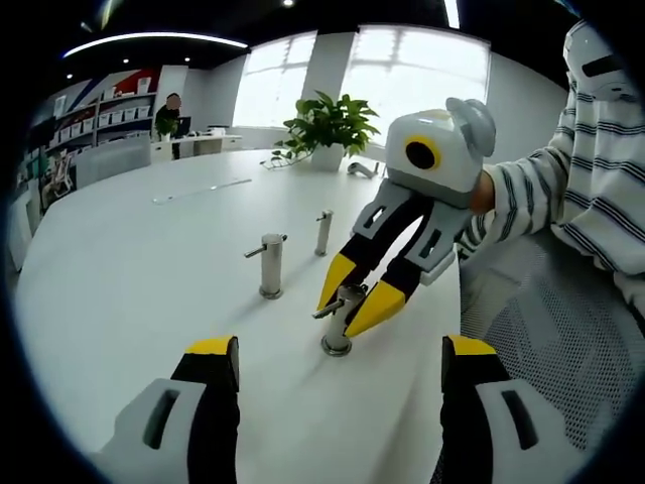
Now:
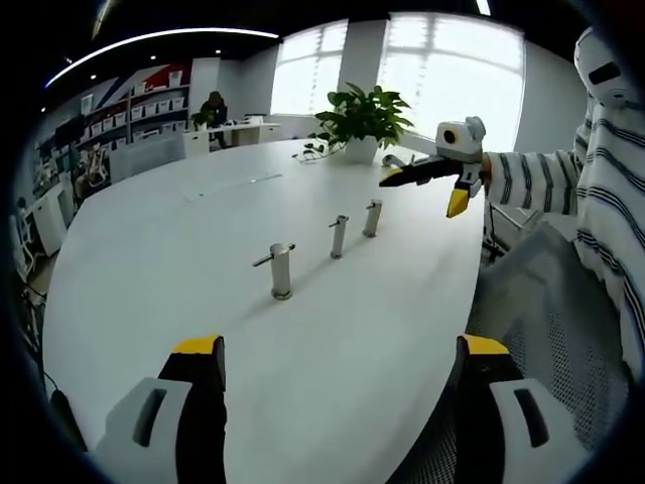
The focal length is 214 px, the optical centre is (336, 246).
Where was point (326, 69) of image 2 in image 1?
[290, 80]
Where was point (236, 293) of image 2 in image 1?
[219, 295]
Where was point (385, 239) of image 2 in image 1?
hidden
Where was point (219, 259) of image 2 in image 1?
[195, 260]
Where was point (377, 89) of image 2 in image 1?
[345, 97]
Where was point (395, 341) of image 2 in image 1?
[397, 331]
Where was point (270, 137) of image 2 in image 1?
[232, 148]
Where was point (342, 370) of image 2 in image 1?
[352, 366]
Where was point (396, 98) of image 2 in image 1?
[364, 106]
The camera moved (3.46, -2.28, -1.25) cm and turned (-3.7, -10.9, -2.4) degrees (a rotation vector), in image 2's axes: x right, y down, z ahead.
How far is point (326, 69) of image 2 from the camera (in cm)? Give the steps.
Match in image 1: (290, 80)
Lens distortion: too large to triangulate
Depth by eye ≈ 240.7 cm
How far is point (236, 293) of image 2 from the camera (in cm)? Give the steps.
Match in image 1: (219, 295)
Lens distortion: too large to triangulate
Depth by eye ≈ 22.9 cm
